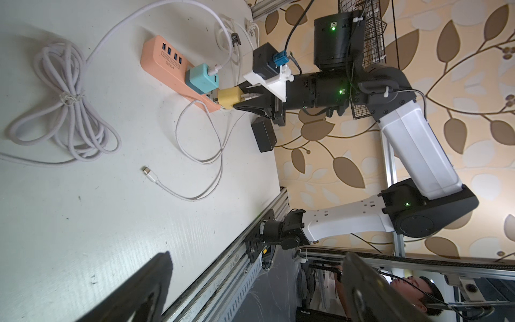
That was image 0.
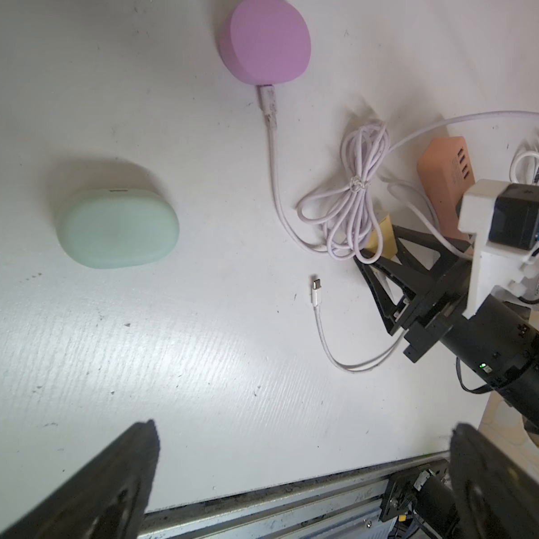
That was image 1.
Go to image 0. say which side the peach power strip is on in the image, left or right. left
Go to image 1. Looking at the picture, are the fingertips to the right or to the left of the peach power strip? left
